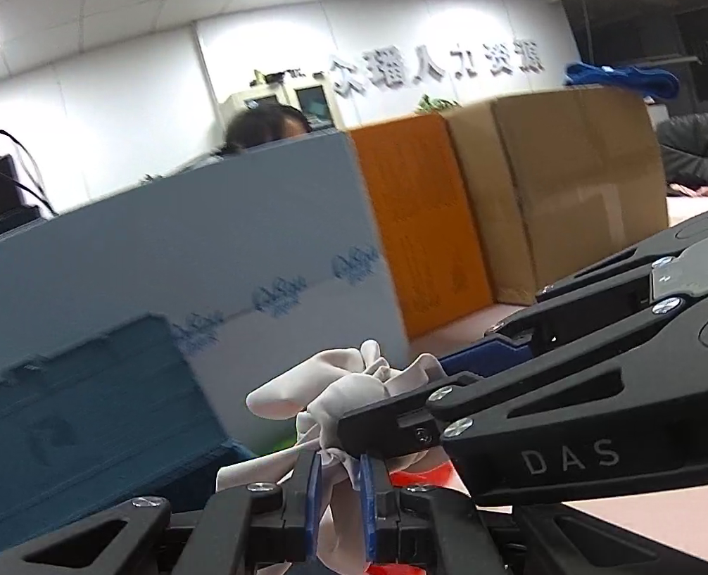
Quick one: depth of the spot at (x=146, y=12)?
a) 1825 millimeters
b) 3270 millimeters
c) 5858 millimeters
b
Give me the depth of the spot at (x=302, y=166).
a) 786 millimeters
b) 489 millimeters
b
Depth estimate for the spot at (x=122, y=5), please.
a) 5505 millimeters
b) 2981 millimeters
c) 10168 millimeters
b
